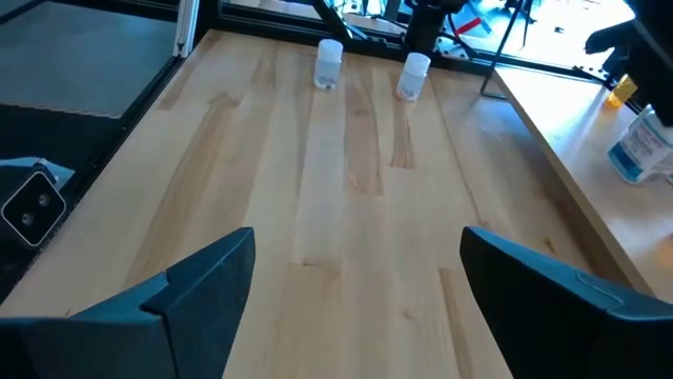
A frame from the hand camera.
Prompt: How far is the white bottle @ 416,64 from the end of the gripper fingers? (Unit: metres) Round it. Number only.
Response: 0.42

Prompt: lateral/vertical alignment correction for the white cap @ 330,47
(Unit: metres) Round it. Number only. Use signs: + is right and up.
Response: (-0.02, 0.07)

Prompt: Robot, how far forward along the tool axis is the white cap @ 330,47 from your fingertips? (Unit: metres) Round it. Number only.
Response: 0.39

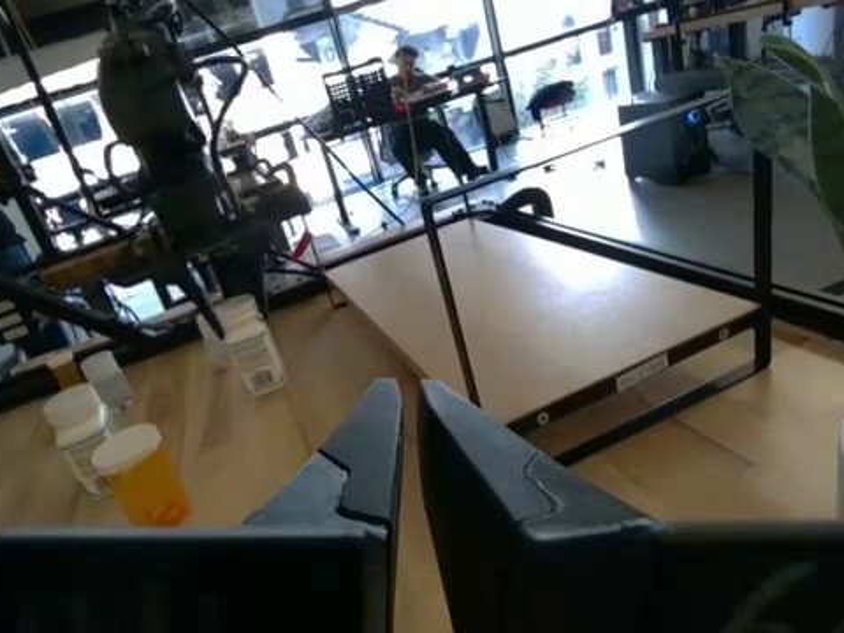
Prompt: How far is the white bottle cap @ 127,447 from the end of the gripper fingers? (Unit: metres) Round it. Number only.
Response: 0.32

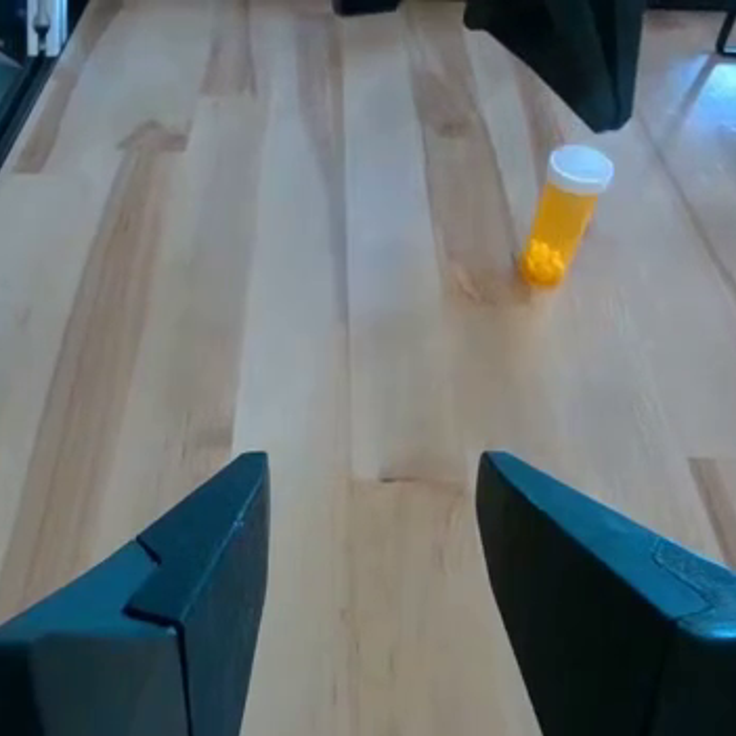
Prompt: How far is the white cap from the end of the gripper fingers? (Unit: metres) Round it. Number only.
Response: 0.22

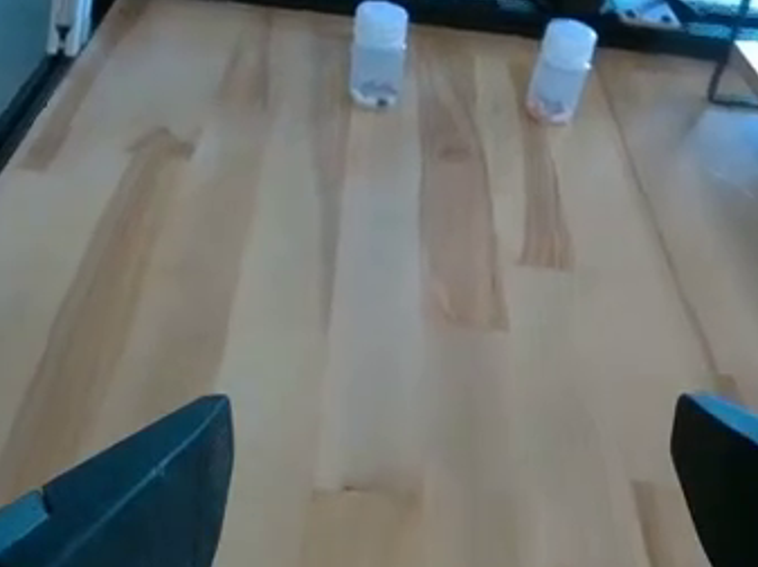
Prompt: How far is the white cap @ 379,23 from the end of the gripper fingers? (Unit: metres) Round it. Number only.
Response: 0.40

